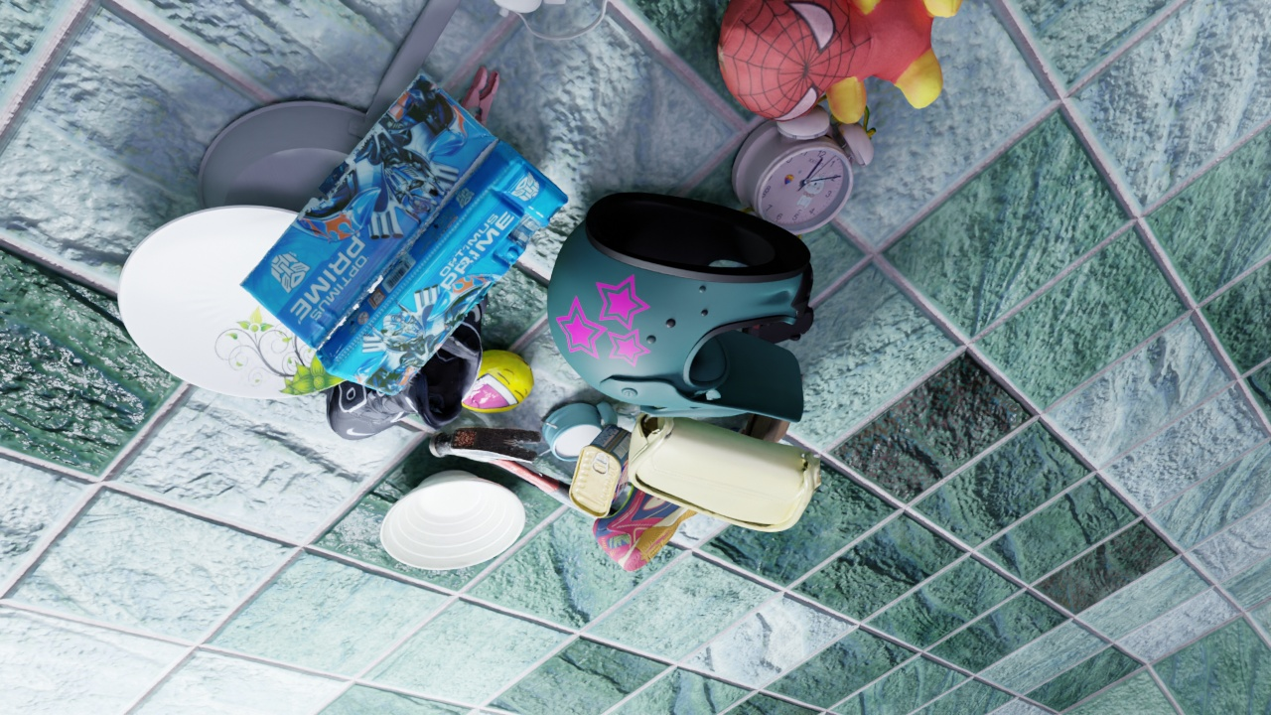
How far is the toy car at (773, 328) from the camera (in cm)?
106.4
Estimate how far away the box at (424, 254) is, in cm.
76.7
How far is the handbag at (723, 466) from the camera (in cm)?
103.9
